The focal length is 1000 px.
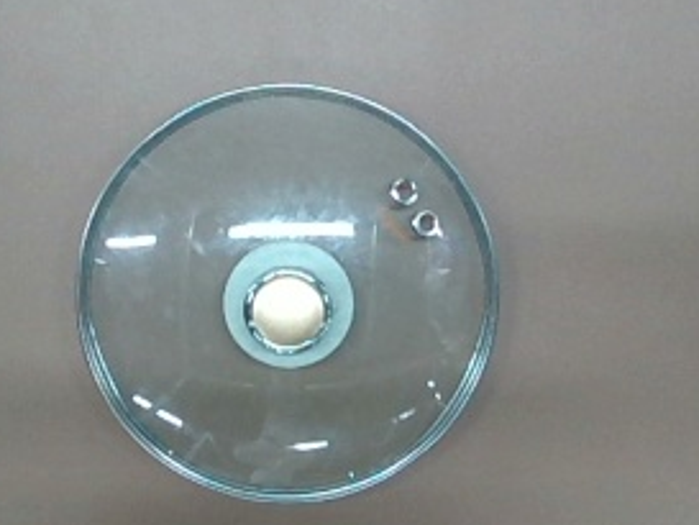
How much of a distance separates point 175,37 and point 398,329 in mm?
206

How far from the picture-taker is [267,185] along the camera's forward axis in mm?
561

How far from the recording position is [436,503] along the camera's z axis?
58.6 centimetres

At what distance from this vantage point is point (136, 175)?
55.6 centimetres

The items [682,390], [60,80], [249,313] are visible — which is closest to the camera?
[249,313]

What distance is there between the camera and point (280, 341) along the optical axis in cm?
50.7

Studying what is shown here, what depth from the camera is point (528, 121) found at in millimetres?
568

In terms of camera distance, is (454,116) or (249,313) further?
(454,116)

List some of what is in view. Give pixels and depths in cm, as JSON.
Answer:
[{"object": "lid", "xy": [203, 364], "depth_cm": 56.9}]

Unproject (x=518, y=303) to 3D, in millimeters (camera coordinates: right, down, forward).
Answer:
(97, 24, 577)

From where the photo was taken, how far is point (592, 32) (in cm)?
56.5

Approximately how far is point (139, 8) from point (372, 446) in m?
0.28

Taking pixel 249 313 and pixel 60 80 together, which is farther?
pixel 60 80

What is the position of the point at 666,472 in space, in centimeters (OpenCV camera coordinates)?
(18.8, 12.5, 59.2)

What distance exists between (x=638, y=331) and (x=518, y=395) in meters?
0.08

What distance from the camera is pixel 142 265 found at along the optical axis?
22.09 inches

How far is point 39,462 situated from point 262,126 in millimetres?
234

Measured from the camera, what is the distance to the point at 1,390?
56.4cm
